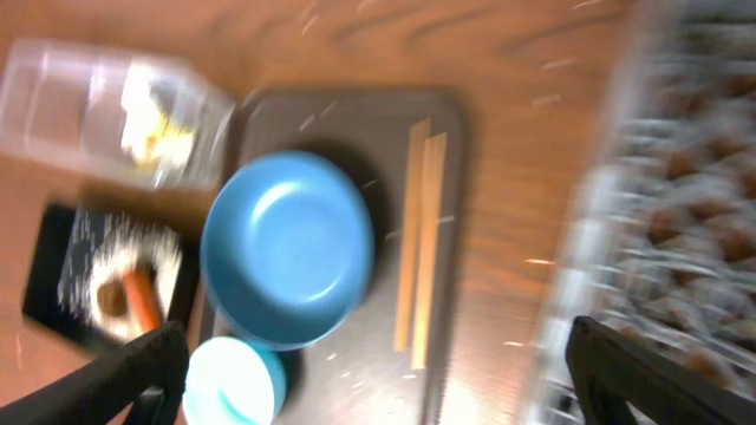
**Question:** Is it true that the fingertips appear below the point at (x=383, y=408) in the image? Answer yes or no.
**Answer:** no

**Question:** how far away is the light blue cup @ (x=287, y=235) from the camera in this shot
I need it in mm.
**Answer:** 458 millimeters

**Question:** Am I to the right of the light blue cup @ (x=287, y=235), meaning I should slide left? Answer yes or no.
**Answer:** yes

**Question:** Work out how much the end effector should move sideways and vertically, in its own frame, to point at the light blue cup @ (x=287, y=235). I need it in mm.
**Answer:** left by 106 millimeters; down by 146 millimeters

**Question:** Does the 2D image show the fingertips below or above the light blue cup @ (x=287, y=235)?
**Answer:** below

